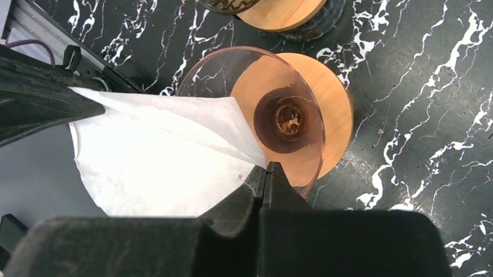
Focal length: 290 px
1. Left/right offset of the filter at column 151, row 158 with respect to the end effector? Reply in plain English.
Just about 6 cm left.
